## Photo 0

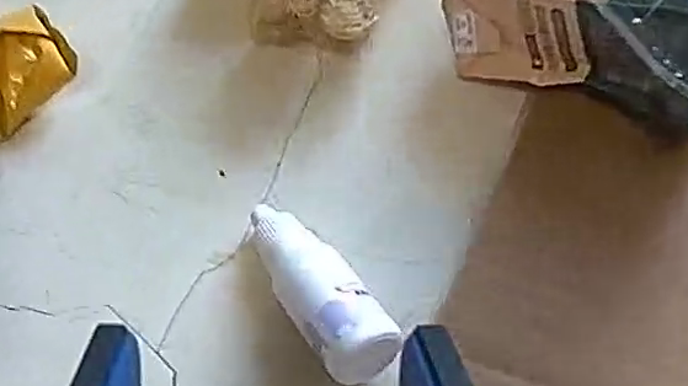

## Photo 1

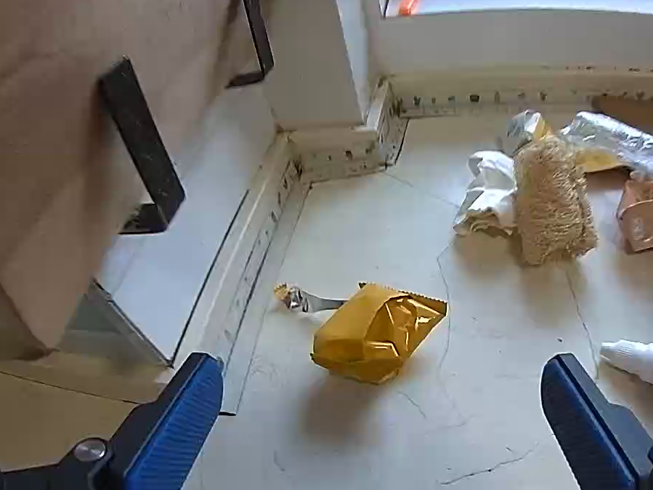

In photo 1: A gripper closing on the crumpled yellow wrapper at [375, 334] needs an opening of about 6.6 centimeters.
